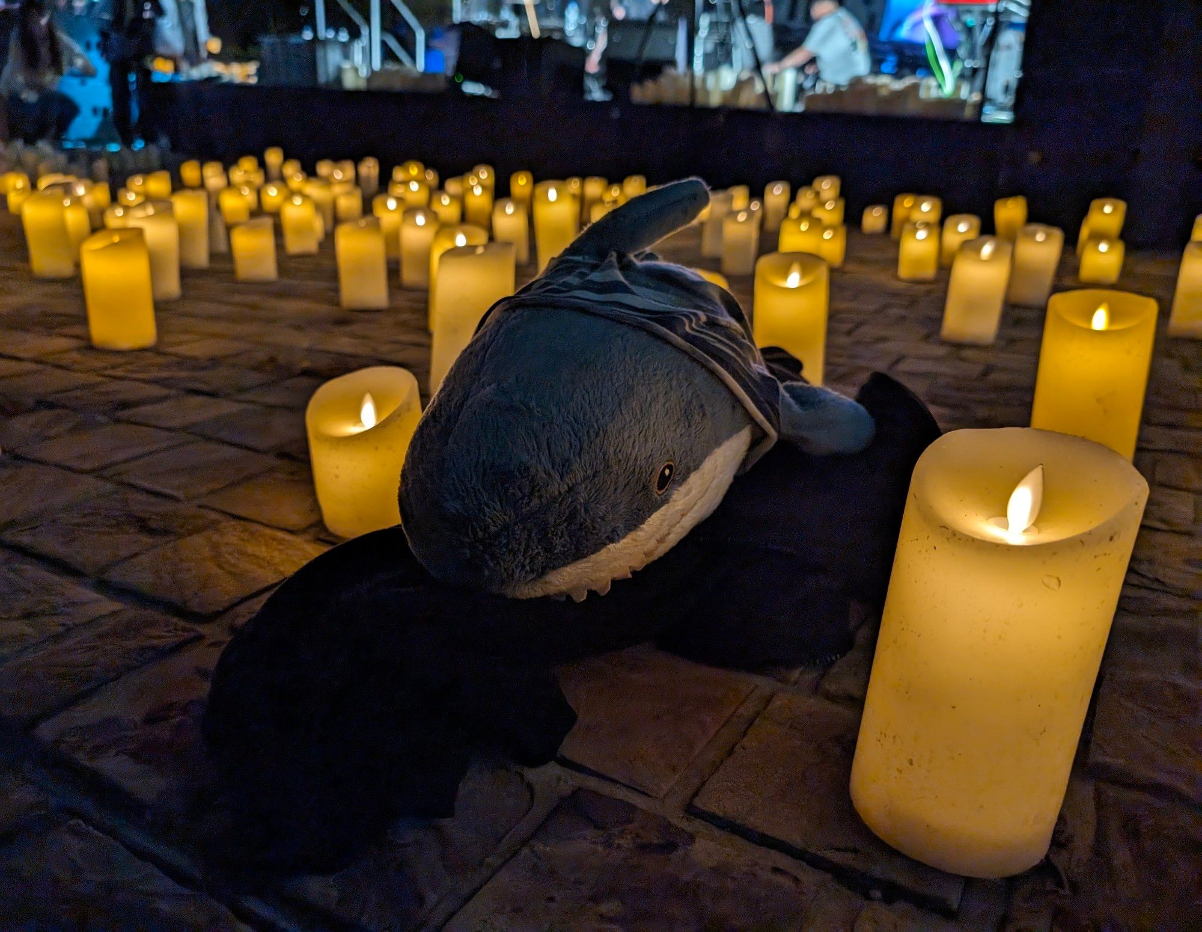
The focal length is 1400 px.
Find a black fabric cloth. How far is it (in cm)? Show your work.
Position in the image: (485, 662)
Edge pixels: (221, 771), (936, 434)
Apparent span = √((936 − 221)² + (771 − 434)²) = 790 px
True span ≈ 30.3 cm
Depth = focal length × true span / apparent span = 1400 × 30.3 / 790 = 53.7 cm
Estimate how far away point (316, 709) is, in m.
0.517
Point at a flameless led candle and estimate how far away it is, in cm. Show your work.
Position in the image: (991, 643)
Edge pixels: (937, 867), (1042, 430)
Apparent span = √((1042 − 937)² + (867 − 430)²) = 449 px
True span ≈ 14.7 cm
Depth = focal length × true span / apparent span = 1400 × 14.7 / 449 = 45.8 cm
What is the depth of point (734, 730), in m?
0.556
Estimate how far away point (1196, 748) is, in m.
0.543
